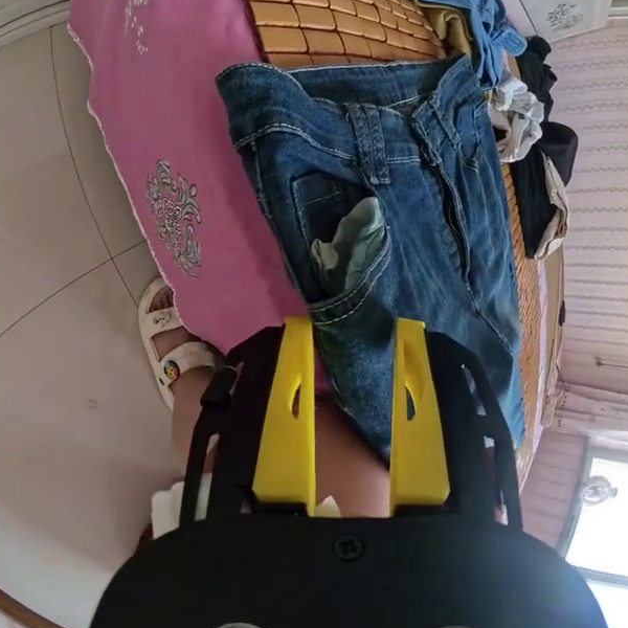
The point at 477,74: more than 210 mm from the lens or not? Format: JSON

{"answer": true}

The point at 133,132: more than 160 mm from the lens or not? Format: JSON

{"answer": true}

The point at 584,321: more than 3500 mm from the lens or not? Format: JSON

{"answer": false}

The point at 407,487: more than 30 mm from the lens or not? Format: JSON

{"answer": true}

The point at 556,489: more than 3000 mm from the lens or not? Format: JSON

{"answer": false}

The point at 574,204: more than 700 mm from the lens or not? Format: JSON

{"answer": true}

